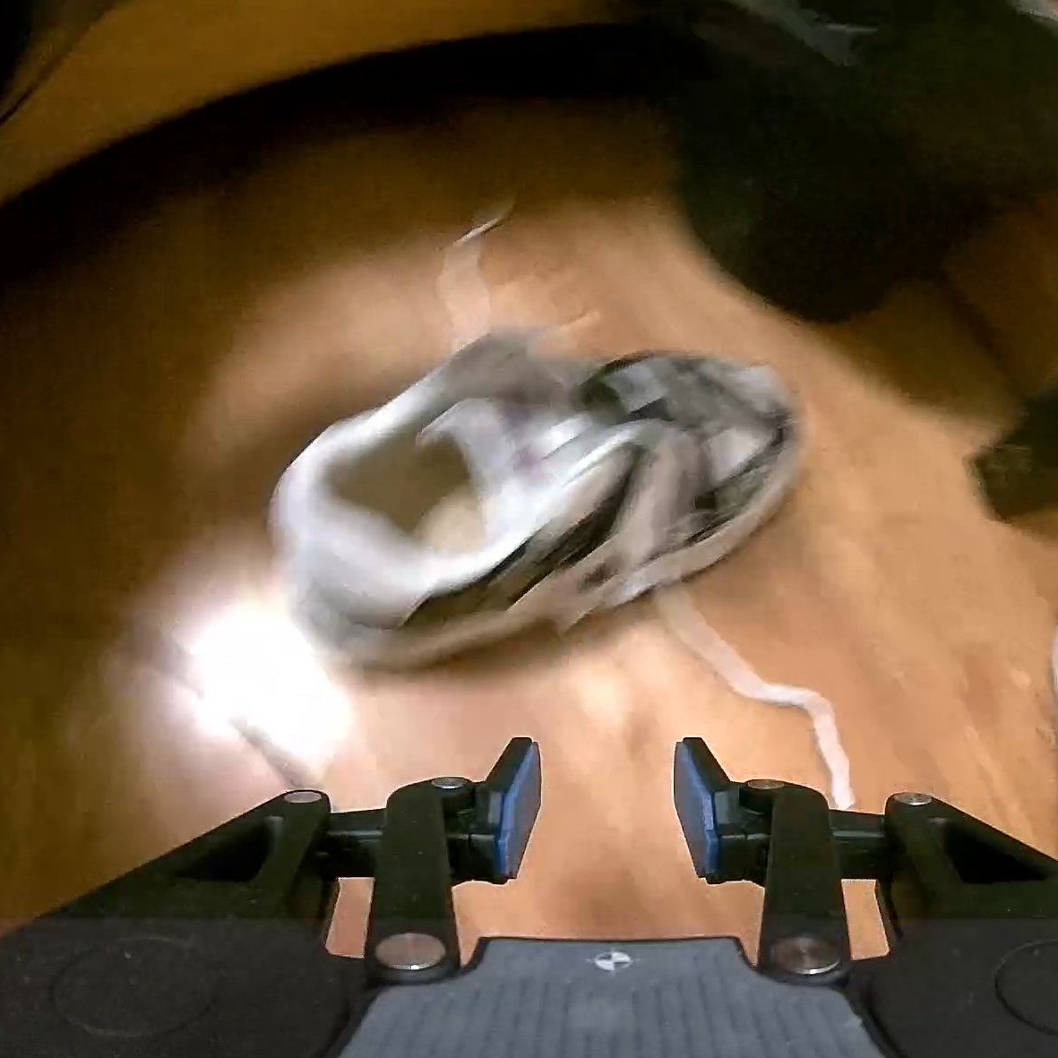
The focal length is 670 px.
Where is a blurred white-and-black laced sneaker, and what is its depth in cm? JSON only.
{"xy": [535, 495], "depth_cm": 24.7}
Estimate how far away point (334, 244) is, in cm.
38.4
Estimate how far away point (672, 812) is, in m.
0.319
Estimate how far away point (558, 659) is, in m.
0.331
